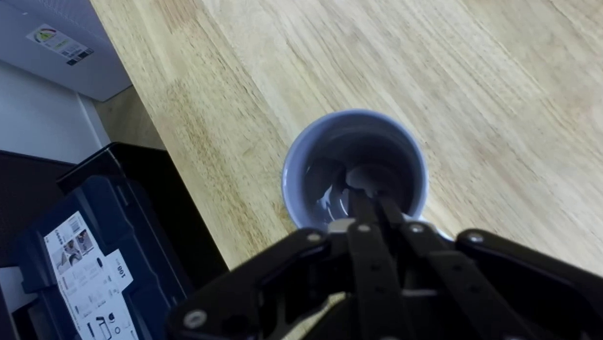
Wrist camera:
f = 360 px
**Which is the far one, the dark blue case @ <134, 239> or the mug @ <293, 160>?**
The dark blue case.

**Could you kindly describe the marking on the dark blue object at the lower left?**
A white label with pictures and print

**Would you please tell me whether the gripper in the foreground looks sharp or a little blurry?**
A little blurry

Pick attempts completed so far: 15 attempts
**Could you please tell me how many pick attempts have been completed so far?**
15 attempts

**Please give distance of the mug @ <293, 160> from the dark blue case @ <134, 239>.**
Around 20.9 inches.

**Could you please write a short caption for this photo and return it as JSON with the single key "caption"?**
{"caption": "A black gripper reaching over a round cup on a wooden surface"}

